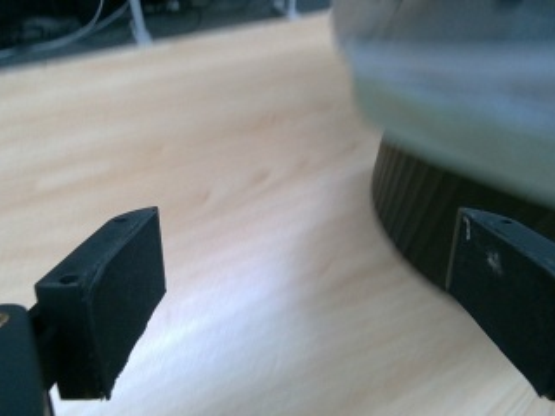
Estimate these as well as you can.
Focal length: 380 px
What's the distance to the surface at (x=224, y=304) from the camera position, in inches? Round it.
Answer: Its depth is about 9 in.
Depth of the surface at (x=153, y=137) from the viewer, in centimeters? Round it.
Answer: 32 cm, roughly.
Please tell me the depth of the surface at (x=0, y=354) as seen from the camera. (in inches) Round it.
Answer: Approximately 2 in.
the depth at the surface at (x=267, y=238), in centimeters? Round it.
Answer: Its depth is about 26 cm.
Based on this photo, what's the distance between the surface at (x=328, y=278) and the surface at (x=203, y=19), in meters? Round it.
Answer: Estimated: 1.82 m.
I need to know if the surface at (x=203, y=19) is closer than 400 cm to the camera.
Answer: yes
